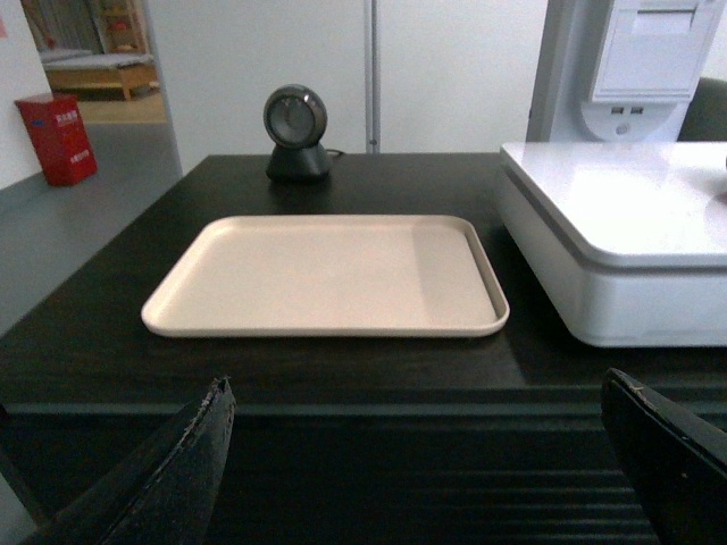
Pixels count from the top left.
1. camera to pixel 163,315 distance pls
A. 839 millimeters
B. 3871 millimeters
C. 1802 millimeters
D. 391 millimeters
D. 391 millimeters
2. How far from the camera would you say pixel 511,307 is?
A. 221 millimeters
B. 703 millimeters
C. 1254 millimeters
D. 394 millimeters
D. 394 millimeters
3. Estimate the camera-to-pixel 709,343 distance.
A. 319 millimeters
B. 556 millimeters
A. 319 millimeters
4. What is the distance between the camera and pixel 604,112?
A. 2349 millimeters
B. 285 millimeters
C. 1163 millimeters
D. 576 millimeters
D. 576 millimeters
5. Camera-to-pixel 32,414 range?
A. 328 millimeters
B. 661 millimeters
A. 328 millimeters
